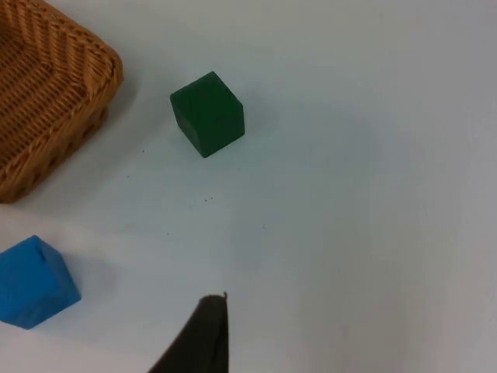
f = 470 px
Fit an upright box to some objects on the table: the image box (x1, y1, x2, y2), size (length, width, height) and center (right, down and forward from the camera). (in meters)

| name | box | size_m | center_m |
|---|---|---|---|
| green cube | [170, 71, 245, 158] | [0.053, 0.051, 0.049] | [-0.038, -0.063, 0.446] |

